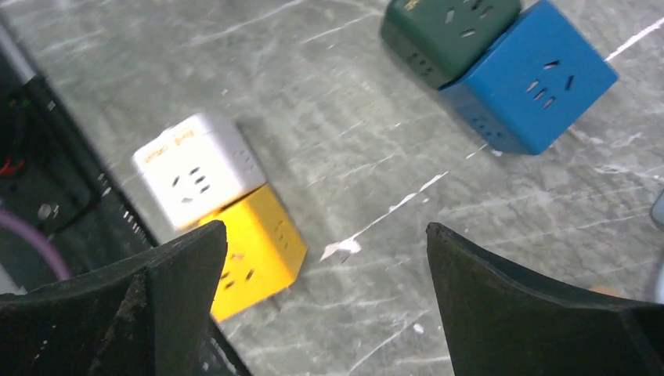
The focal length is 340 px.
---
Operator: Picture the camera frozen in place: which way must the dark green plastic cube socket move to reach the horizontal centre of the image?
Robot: Left
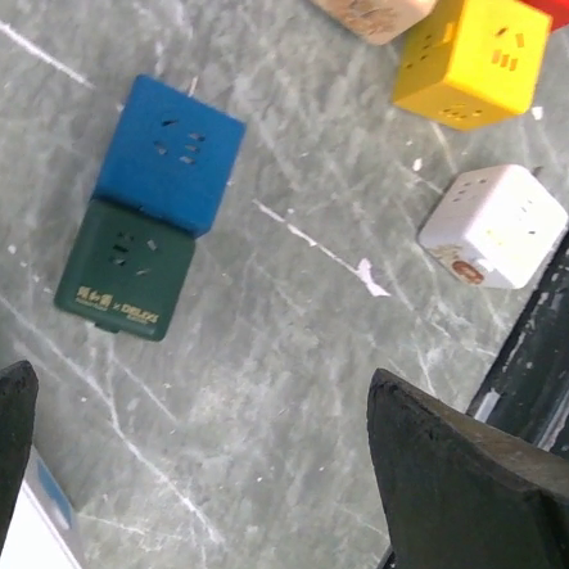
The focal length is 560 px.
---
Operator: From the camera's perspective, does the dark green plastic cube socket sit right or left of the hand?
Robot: Left
